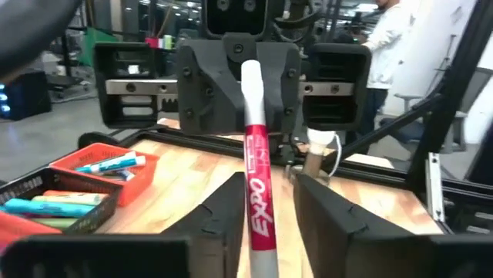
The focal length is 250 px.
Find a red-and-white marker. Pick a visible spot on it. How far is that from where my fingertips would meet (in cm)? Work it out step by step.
Where the fingertips would meet: pixel (271, 185), depth ≈ 11.0 cm
Red-and-white marker: pixel (260, 161), depth ≈ 10.1 cm
Ahead = object depth - fingertip depth = 10.1 - 11.0 = -0.9 cm
Right of the fingertips ≈ -0.5 cm
Down from the fingertips ≈ -1.1 cm
Total distance = √(ahead² + right² + down²) = √((-0.9)² + (-0.5)² + (-1.1)²) = 1.5 cm
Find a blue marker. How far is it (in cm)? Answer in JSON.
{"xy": [119, 164], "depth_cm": 47.0}
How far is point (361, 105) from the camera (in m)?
0.183
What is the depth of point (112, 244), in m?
0.035
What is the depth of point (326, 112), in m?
0.196
